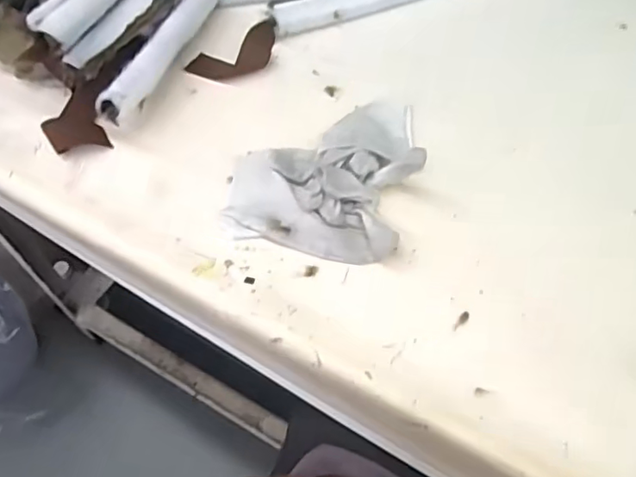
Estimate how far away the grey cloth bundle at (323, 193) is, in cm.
45.1
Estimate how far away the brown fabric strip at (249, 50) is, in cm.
54.8
